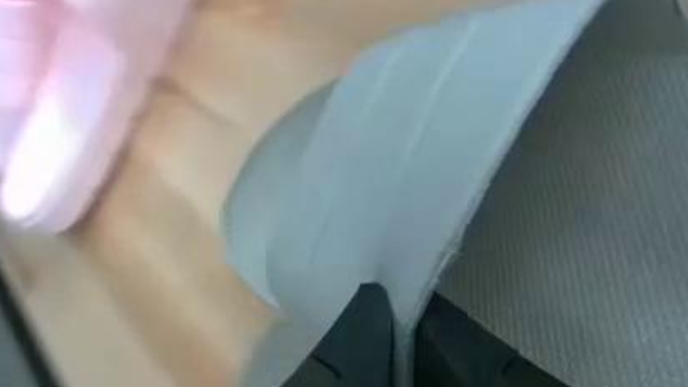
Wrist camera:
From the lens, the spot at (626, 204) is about 15.3 cm away.
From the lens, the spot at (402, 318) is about 9.2 cm away.
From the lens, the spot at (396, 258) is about 10.5 cm away.
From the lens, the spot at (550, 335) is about 15.4 cm away.
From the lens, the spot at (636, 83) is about 15.2 cm away.
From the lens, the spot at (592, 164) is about 15.7 cm away.
